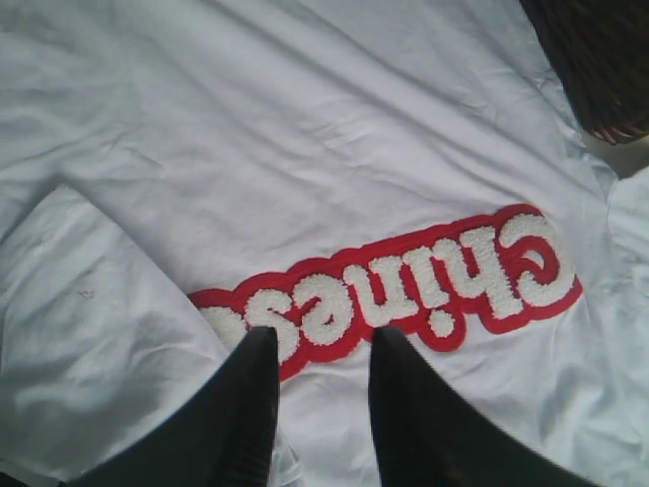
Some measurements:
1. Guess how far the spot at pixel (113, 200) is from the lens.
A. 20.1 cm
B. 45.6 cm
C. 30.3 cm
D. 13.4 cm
C
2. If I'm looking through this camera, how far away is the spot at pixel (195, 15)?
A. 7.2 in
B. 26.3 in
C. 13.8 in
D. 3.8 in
C
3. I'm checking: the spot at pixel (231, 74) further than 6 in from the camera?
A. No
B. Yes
B
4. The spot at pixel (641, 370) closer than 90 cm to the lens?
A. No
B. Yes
B
